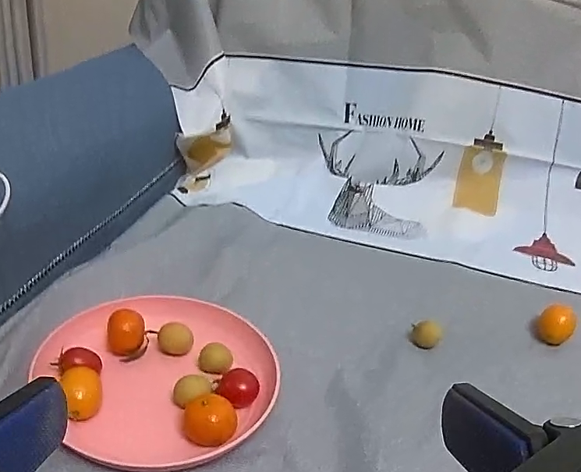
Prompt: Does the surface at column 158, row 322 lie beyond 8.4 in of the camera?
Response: yes

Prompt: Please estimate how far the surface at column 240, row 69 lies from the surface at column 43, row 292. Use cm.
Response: about 42.7 cm

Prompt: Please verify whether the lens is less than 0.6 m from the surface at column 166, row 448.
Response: yes

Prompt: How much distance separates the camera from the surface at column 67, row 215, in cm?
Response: about 55.2 cm

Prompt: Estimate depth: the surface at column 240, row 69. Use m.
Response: about 0.791 m

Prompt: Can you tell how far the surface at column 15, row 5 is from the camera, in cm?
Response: about 100.4 cm

